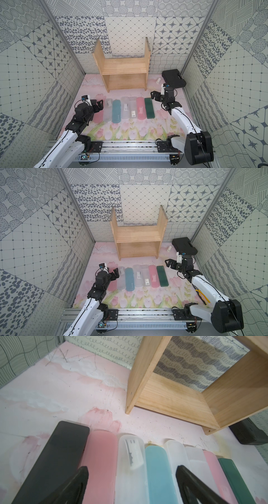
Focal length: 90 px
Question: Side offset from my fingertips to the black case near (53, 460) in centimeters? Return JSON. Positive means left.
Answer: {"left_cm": 14.8}

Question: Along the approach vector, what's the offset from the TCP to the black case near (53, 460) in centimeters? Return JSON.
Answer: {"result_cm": 6.1}

